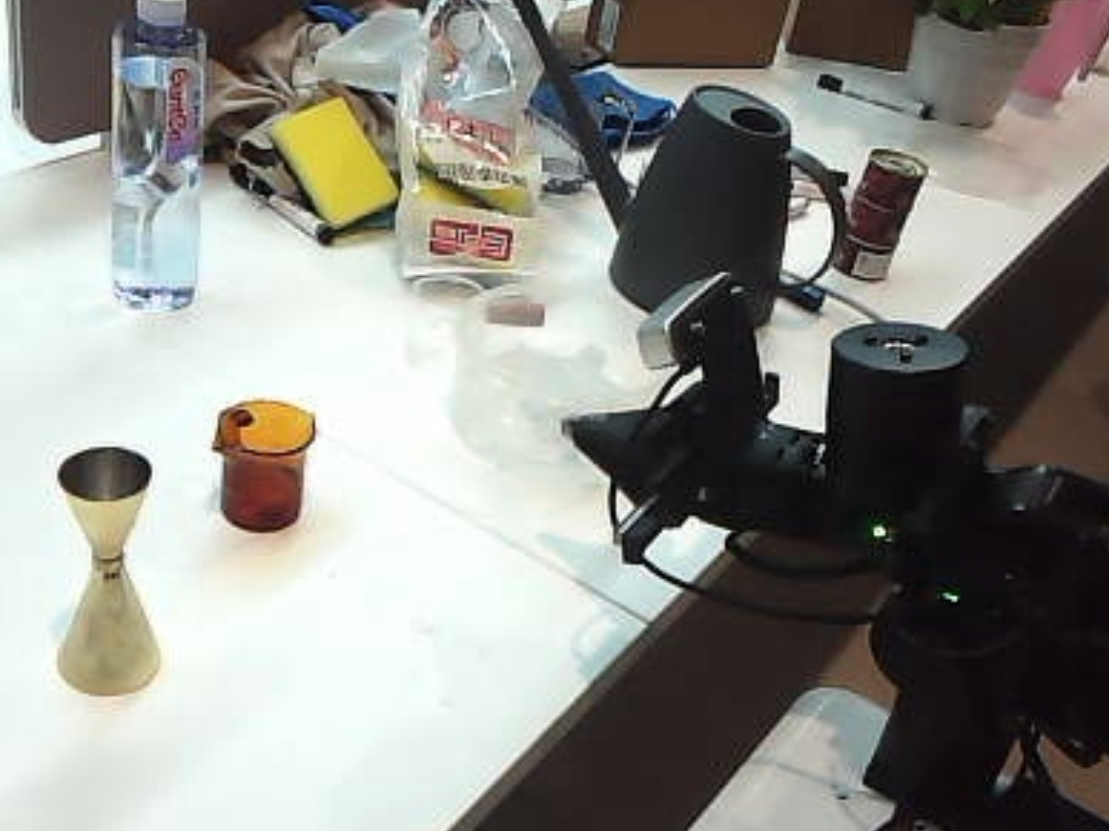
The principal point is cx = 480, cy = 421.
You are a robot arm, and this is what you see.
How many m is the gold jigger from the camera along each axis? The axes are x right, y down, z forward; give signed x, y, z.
(-0.190, 0.119, 0.664)

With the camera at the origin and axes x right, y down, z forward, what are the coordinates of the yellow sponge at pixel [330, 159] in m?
(-0.129, -0.227, 1.121)

